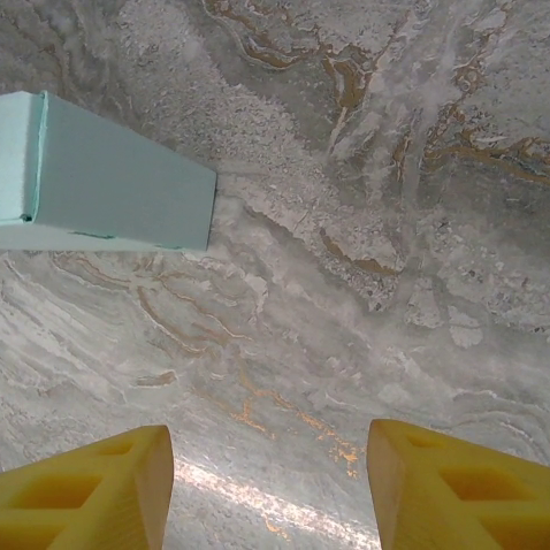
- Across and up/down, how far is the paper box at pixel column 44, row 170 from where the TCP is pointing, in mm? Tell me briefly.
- Roughly 68 mm to the left and 42 mm up.
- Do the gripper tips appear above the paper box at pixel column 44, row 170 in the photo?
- No.
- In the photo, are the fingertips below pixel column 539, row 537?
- No.
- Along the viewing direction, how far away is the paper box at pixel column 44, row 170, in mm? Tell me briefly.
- The camera is 137 mm from the paper box at pixel column 44, row 170.
